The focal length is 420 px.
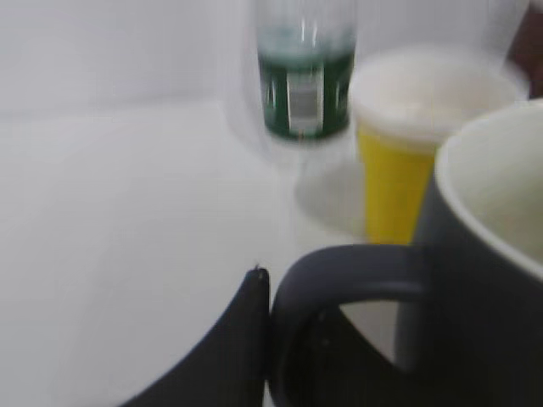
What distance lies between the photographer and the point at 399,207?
0.19 meters

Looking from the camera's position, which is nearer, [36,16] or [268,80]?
[268,80]

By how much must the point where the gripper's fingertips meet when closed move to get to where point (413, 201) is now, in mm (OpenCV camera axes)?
(58, -30, 60)

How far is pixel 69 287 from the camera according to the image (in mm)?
214

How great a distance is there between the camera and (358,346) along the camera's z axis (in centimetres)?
7.9

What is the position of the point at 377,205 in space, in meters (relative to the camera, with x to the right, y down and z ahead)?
(0.051, 0.008, 0.200)

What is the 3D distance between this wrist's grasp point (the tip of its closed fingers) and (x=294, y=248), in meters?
0.10

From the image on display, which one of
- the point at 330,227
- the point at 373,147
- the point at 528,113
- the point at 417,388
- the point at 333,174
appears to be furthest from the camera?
the point at 333,174

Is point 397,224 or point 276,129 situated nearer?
point 397,224

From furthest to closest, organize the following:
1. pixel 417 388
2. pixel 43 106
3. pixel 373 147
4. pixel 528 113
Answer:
pixel 43 106, pixel 373 147, pixel 528 113, pixel 417 388

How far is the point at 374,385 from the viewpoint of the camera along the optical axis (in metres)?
0.07

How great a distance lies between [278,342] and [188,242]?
15.1 cm

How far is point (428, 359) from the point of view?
0.09m

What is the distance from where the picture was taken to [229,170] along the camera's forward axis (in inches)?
11.06

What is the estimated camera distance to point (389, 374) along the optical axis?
69mm

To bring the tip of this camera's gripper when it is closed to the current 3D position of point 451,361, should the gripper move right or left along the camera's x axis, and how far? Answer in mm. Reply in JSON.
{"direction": "right", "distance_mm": 31}

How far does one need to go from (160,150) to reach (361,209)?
15.3 cm

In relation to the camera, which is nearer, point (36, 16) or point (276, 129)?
point (276, 129)

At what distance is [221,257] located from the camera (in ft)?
0.73

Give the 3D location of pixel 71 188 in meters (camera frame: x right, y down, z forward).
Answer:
(-0.132, -0.001, 0.278)

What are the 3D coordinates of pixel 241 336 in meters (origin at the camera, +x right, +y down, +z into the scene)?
(-0.006, 0.029, 0.082)

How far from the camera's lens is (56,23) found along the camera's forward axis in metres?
0.32

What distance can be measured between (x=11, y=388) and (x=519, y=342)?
0.19 metres

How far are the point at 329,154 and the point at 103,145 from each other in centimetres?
17.2

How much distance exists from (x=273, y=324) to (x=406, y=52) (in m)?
0.34

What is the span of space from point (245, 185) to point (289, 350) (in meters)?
0.18

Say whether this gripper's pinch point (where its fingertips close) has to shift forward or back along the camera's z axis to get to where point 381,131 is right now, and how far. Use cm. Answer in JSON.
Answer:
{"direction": "forward", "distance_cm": 4.8}
